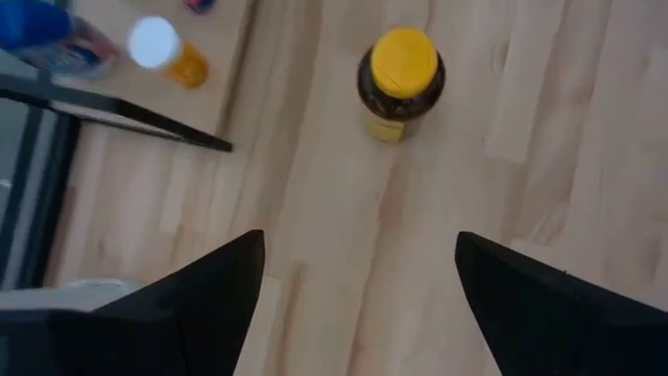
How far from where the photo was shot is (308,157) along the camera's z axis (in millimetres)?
383

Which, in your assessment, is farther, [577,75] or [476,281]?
[577,75]

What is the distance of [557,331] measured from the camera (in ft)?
0.219

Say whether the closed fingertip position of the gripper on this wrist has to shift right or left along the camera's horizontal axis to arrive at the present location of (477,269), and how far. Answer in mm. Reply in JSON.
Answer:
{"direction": "right", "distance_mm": 30}

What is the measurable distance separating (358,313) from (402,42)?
0.899ft

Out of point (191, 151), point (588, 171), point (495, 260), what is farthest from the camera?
point (191, 151)

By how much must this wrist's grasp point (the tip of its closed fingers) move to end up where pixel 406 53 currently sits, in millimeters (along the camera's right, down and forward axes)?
(40, -117, 130)

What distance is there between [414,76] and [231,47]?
0.213 meters

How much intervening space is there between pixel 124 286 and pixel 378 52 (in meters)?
0.370

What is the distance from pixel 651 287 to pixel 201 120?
0.490 meters

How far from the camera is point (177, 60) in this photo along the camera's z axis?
0.300 m

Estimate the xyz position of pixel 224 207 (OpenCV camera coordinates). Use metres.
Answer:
(-0.129, 0.018, 0.392)

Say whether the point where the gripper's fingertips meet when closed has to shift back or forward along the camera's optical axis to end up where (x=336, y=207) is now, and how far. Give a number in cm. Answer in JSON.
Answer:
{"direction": "forward", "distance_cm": 26.8}

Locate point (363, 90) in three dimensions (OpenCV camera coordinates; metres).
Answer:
(0.022, -0.081, 0.272)

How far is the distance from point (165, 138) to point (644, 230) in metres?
0.533

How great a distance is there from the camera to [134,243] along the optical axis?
40.4 centimetres

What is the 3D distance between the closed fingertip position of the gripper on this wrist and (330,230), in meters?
0.269

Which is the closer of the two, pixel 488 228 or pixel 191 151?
pixel 488 228

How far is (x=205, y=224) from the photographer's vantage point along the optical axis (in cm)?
39.5

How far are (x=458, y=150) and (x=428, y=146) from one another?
0.106 feet

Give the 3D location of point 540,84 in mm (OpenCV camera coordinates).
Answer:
(218, -114, 358)

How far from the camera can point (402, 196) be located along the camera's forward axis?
369 mm

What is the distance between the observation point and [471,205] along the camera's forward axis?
0.361 m

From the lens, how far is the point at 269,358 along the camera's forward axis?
37.9cm

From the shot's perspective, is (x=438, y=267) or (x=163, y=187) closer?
(x=438, y=267)

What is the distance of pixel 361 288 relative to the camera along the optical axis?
0.371 meters

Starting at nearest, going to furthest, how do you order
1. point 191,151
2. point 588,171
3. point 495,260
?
point 495,260 → point 588,171 → point 191,151
